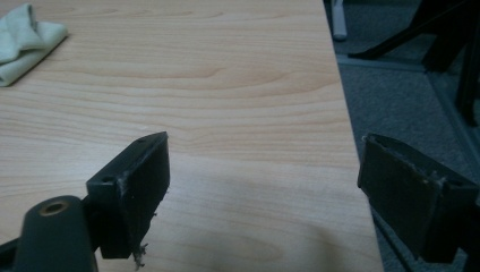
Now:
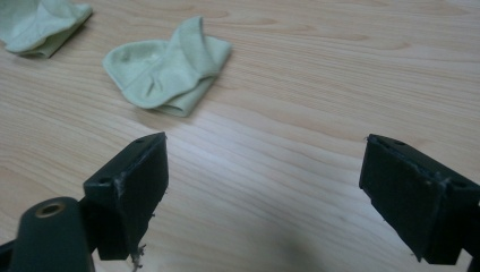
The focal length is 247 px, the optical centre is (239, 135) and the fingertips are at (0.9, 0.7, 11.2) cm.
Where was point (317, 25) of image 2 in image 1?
[153, 9]
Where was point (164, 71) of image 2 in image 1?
out of view
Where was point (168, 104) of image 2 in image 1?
out of view
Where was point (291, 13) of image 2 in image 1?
[132, 3]
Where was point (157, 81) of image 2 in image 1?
out of view
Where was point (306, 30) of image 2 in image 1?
[142, 13]
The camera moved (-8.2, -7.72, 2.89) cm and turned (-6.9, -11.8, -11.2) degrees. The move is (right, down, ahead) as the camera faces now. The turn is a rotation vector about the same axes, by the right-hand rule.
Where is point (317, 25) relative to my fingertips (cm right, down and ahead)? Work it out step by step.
In image 1: (153, 9)
Lens distortion: small
Corrected for the turn = (153, 9) rotated by (6.9, 11.8, 11.2) degrees = (232, -35)
Disparity in x = 232 − 317 = -85 px
Pixels from centre = 232 − 239 = -7 px
Depth = (focal length × move right − pixels from centre × move ahead) ÷ disparity = (247 × (-8.2) − (-7) × 2.89) ÷ (-85) = (-2025.4 − (-20.23)) ÷ (-85) = -2005.17 ÷ (-85) = 23.6 cm
Right of the camera = (x − centre x) × depth ÷ focal length = (317 − 239) × 23.6 ÷ 247 = 7.5 cm
Down from the camera = (y − centre y) × depth ÷ focal length = (25 − 135) × 23.6 ÷ 247 = -10.5 cm
From the fingertips = (right, down, depth) − fingertips = (7.5, -10.5, 23.6) − (0.9, 0.7, 11.2) = (6.6, -11.2, 12.4) cm
Would the fingertips close on that exact spot? no
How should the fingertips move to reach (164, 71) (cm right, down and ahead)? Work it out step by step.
In image 1: out of view, so can't triangulate
Estimated depth ≈ 18.9 cm
Right of the camera = (x − centre x) × depth ÷ focal length = (164 − 239) × 18.9 ÷ 247 = -5.7 cm
Down from the camera = (y − centre y) × depth ÷ focal length = (71 − 135) × 18.9 ÷ 247 = -4.9 cm
From the fingertips = (right, down, depth) − fingertips = (-5.7, -4.9, 18.9) − (0.9, 0.7, 11.2) = (-6.6, -5.6, 7.7) cm
Would the fingertips close on that exact spot? no
